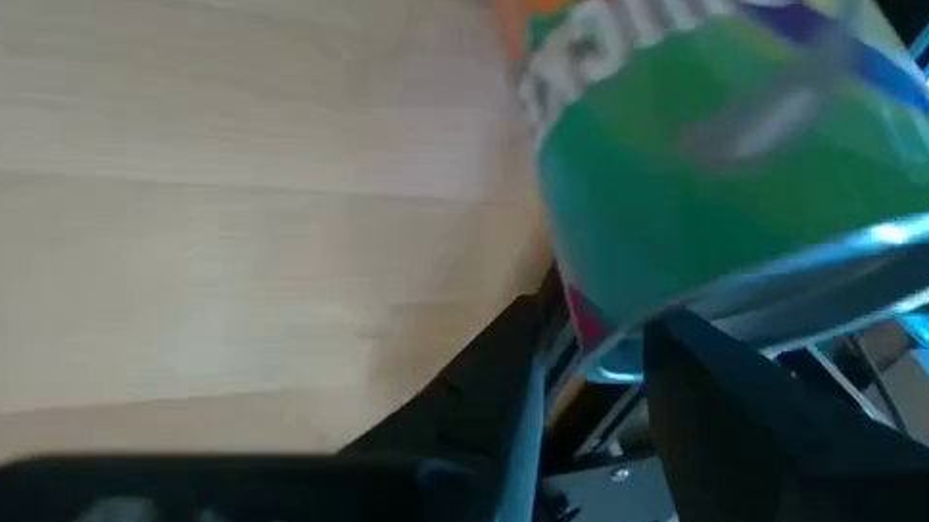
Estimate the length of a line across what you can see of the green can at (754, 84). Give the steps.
True size ≈ 5.7 cm
Edges: (537, 140), (903, 47)
Size in the image = √((903 − 537)² + (140 − 47)²) = 378 px
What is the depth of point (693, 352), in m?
0.080
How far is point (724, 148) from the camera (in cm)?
8.4
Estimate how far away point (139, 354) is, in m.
0.184
